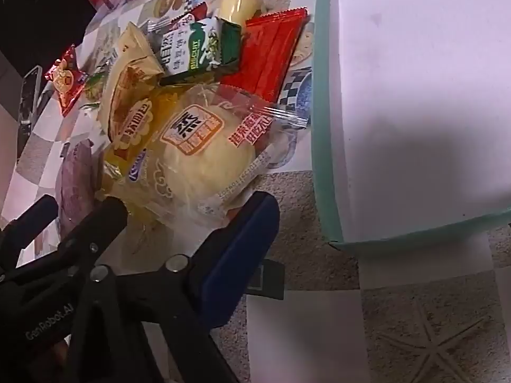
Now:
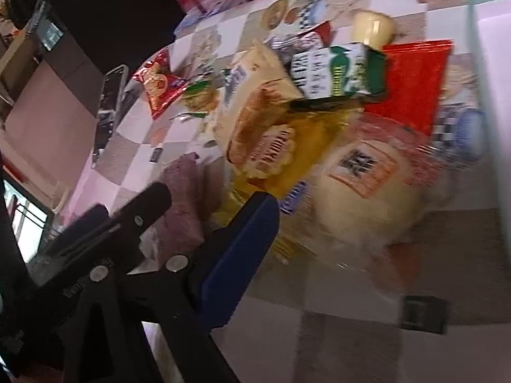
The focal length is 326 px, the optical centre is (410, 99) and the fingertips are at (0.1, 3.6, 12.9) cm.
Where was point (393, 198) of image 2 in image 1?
[215, 155]
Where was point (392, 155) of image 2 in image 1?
[219, 115]
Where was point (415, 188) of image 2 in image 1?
[241, 146]
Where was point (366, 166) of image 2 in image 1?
[192, 126]
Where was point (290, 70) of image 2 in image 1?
[160, 49]
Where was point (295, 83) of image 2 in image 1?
[161, 60]
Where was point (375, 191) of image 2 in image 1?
[198, 149]
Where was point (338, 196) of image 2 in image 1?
[170, 157]
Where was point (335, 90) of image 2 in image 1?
[192, 63]
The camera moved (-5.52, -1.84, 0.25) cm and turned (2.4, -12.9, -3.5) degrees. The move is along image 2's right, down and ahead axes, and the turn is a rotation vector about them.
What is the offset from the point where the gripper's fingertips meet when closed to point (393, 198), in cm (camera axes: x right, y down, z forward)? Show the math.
Same point in image 1: (215, 155)
Lens distortion: too large to triangulate
Estimated depth ≈ 15.2 cm
Right of the camera ≈ -0.8 cm
Down from the camera ≈ 4.8 cm
Offset = (right, down, depth) - fingertips = (-0.8, 4.8, 15.2) - (0.1, 3.6, 12.9) = (-0.9, 1.2, 2.3) cm
If I closed now, would that point be between the fingertips? no
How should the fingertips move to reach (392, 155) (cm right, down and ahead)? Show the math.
Same point in image 1: (219, 115)
Lens distortion: too large to triangulate
Estimated depth ≈ 16.5 cm
Right of the camera = (x - centre x) * depth / focal length = (392 - 410) * 16.5 / 326 = -0.9 cm
Down from the camera = (y - centre y) * depth / focal length = (155 - 99) * 16.5 / 326 = 2.8 cm
Offset = (right, down, depth) - fingertips = (-0.9, 2.8, 16.5) - (0.1, 3.6, 12.9) = (-1.0, -0.8, 3.6) cm
If I closed now, would that point be between the fingertips? no
